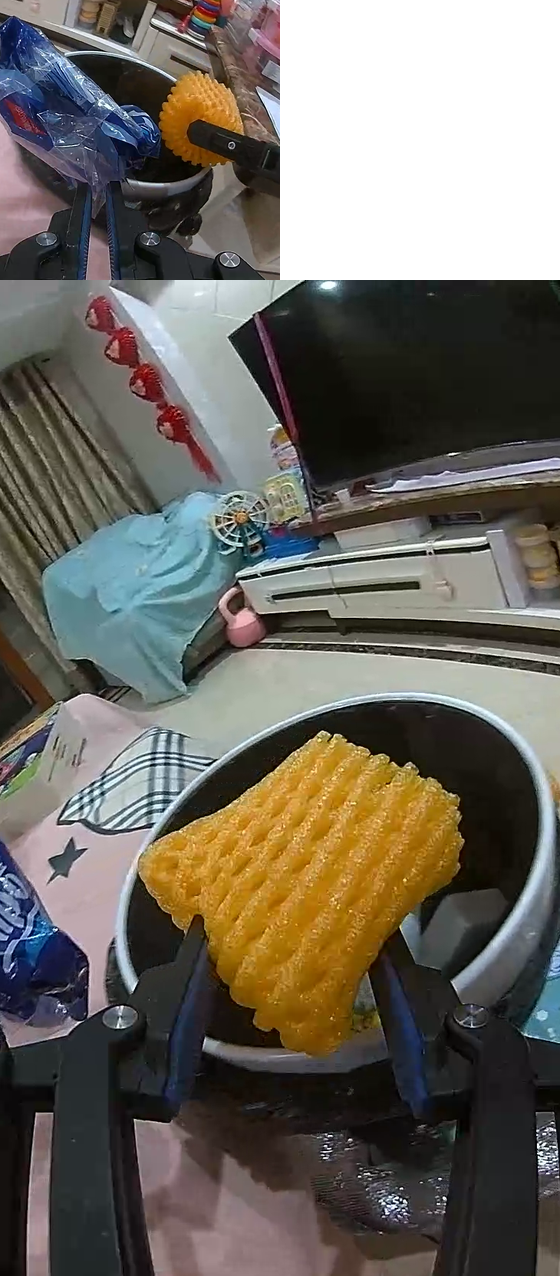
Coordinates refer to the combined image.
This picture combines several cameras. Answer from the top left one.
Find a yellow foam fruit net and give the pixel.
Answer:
(198, 97)

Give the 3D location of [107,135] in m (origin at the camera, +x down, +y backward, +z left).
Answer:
(-0.002, -0.118, 0.014)

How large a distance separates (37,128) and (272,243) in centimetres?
77.0

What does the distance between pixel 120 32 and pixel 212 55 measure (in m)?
0.682

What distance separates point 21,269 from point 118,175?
0.071 meters

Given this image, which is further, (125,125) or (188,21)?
(188,21)

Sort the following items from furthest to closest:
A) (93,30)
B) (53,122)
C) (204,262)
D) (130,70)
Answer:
(93,30) > (130,70) > (53,122) > (204,262)

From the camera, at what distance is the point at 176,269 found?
0.220 ft

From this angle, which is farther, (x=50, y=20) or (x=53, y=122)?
(x=50, y=20)

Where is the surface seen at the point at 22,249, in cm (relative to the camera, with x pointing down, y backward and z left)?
(3.4, -6.9, 3.4)

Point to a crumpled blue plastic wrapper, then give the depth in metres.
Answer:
[61,116], 0.111 metres

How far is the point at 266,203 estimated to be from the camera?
0.750 meters

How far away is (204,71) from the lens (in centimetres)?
119.0

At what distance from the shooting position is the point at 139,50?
1.198 m

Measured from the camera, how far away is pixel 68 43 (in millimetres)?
1244

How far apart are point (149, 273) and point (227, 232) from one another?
725mm

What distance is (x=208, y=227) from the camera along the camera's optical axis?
69.2 cm

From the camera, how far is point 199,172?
0.723 ft

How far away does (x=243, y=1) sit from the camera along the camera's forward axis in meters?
0.741
